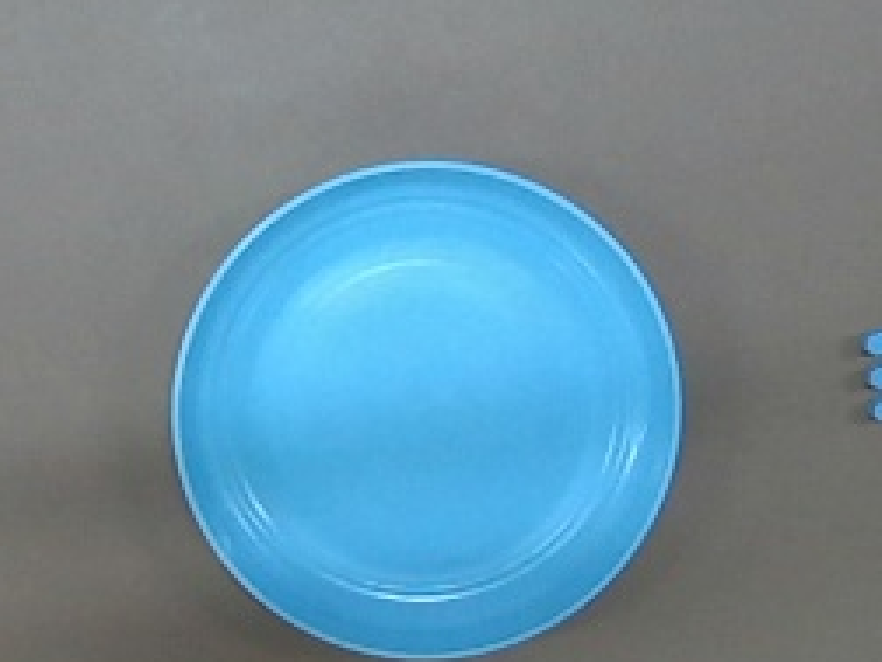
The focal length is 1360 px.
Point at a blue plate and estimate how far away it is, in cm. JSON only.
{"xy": [428, 373], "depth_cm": 54.3}
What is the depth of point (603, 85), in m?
0.54
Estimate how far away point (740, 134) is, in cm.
53.6
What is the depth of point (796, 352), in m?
0.55
